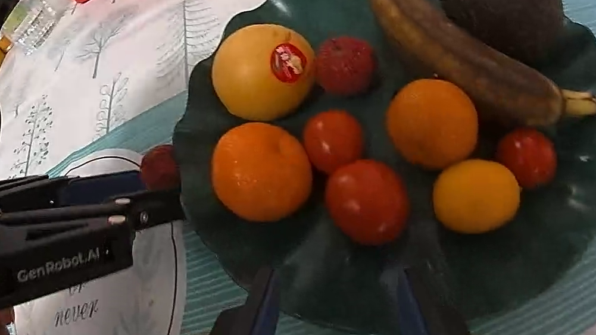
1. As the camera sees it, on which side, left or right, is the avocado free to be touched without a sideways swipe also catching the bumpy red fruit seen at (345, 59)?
right
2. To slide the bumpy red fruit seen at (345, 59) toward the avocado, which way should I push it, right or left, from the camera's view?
right
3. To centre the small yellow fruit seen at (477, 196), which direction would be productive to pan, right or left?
right
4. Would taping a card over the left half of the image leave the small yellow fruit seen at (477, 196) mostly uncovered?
yes
